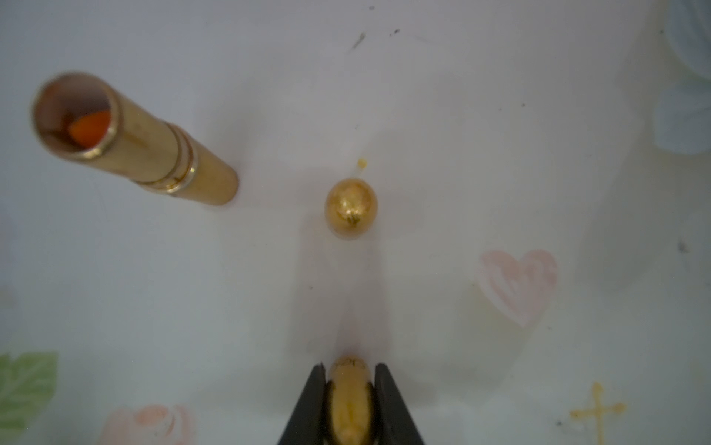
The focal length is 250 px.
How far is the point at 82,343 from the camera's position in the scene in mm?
104

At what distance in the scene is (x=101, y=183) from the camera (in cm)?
10.5

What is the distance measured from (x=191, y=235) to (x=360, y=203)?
79 mm

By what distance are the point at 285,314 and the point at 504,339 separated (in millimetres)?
98

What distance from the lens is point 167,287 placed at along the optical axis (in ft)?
0.347

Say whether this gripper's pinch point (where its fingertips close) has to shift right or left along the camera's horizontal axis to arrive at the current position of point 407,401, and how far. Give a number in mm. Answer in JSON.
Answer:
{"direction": "right", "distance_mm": 25}

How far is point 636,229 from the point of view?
115mm

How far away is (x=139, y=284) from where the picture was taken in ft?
0.345

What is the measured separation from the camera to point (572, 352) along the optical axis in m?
0.113

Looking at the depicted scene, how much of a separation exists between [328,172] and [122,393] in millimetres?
123

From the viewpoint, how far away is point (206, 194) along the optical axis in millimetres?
90

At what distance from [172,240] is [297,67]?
0.088 metres

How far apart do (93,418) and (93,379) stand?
0.050 feet

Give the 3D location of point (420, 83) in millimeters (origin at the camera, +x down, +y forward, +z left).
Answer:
(-63, 112, -32)

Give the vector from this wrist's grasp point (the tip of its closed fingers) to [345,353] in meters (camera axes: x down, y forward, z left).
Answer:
(-0.002, 0.014, 0.002)

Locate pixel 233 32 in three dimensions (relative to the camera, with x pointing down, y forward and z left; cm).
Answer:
(-8.1, 10.9, 5.0)

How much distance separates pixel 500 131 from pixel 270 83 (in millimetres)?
105

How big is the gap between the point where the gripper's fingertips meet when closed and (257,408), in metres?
0.046

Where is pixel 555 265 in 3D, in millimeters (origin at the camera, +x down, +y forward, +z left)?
(14, 113, -94)

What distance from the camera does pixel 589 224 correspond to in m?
0.114

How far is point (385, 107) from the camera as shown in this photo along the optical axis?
0.365 ft

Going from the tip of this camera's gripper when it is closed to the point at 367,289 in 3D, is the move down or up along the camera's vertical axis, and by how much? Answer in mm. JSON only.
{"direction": "up", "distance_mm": 27}
